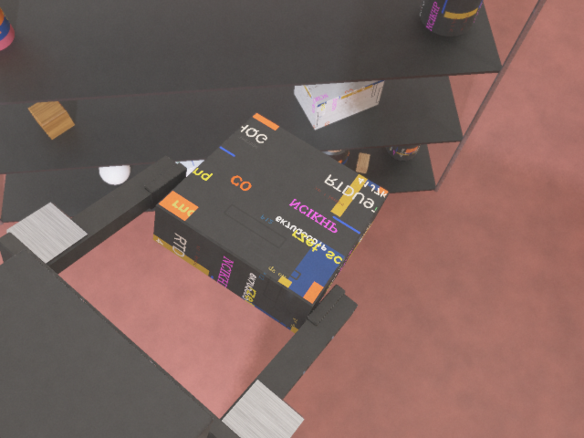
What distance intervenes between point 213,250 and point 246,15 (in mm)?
660

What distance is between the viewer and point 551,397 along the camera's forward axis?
98.7cm

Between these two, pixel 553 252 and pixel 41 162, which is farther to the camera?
pixel 553 252

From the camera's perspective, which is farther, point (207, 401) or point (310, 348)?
point (207, 401)

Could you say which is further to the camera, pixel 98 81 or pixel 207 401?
pixel 207 401

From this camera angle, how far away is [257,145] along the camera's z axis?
278 millimetres

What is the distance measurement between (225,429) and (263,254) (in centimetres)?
7.3

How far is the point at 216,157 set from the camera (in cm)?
26.7

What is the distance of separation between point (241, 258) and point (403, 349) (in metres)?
0.84

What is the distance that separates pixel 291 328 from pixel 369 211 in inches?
2.58

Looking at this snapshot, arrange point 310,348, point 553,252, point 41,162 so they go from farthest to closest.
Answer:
point 553,252 > point 41,162 > point 310,348

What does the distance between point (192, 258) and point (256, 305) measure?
0.04 metres

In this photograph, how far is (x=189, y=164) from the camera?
3.518 ft

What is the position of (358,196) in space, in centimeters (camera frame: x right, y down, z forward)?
(3.1, -1.1, 27.3)

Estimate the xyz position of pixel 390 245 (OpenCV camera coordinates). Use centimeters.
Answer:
(18.6, 4.9, 109.3)

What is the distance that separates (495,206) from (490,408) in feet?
1.25

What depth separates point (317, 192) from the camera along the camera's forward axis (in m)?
0.27

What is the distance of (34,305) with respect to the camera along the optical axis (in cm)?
19.2

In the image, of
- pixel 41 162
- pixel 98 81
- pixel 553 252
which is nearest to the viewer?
pixel 98 81

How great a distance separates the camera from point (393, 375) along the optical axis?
99.7 cm

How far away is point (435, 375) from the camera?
1.00 meters

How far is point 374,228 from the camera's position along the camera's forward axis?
1.10 meters

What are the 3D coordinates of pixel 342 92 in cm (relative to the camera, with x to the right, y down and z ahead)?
(8.0, -20.0, 91.3)
